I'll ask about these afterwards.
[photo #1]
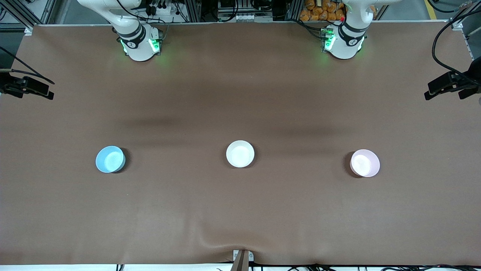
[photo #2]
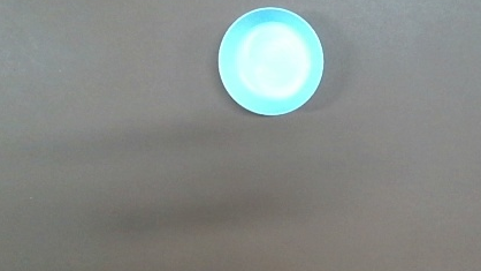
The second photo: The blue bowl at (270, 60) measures 5.0in across.
